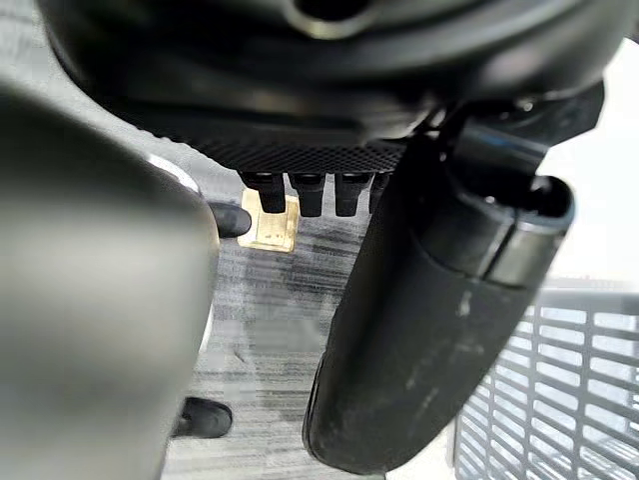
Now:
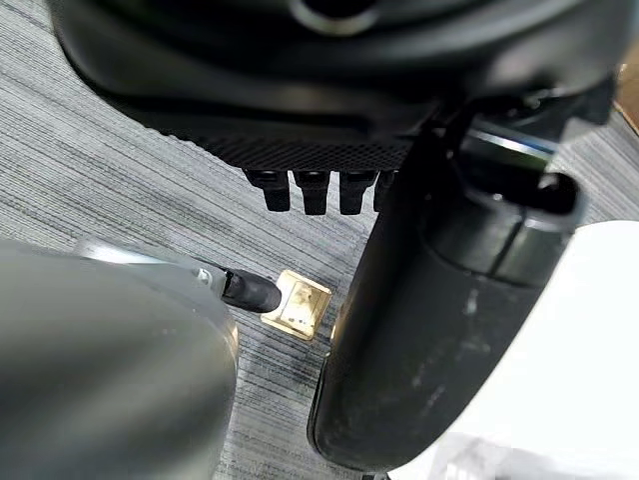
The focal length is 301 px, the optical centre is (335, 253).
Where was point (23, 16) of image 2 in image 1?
out of view
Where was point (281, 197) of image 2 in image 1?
on the gripper
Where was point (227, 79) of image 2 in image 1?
on the gripper
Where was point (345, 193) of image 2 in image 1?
on the gripper
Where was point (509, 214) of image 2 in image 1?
on the gripper
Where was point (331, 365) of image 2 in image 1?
on the gripper
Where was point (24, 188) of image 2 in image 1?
out of view
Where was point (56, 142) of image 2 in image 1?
out of view
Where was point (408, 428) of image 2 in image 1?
on the gripper
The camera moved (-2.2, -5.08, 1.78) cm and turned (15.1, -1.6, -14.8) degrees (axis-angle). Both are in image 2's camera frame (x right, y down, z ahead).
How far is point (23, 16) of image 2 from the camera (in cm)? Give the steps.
In image 1: out of view, so can't triangulate
Depth ~ 52.2 cm
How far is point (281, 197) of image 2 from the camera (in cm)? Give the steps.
In image 1: it moves with the camera, so can't triangulate
Depth ~ 14.9 cm
